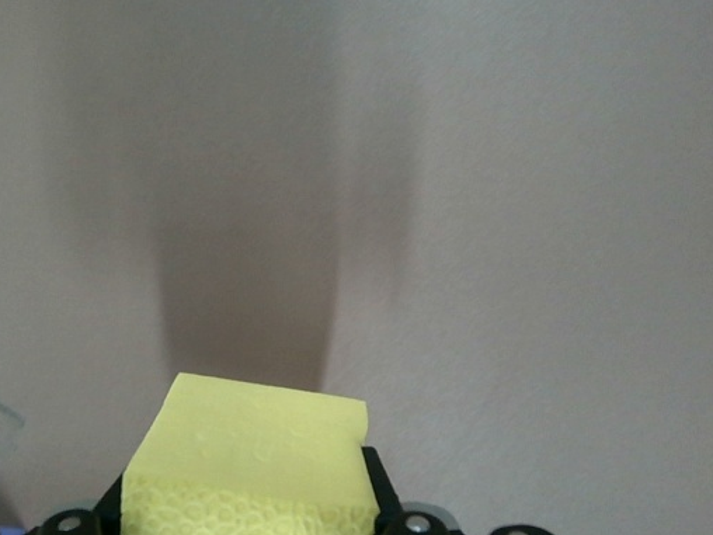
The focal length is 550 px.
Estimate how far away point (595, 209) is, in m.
0.207
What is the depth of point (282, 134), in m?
0.214
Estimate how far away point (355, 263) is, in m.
0.220
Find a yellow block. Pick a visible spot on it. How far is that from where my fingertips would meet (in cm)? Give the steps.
Where the fingertips would meet: at (257, 492), depth ≈ 16.4 cm
Yellow block: at (249, 502), depth ≈ 11.7 cm
Forward = object depth − fingertip depth = 11.7 − 16.4 = -4.7 cm
Right of the fingertips ≈ 0.1 cm
Down from the fingertips ≈ -1.6 cm
Straight-line distance = √(forward² + right² + down²) = √((-4.7)² + 0.1² + (-1.6)²) = 5.0 cm
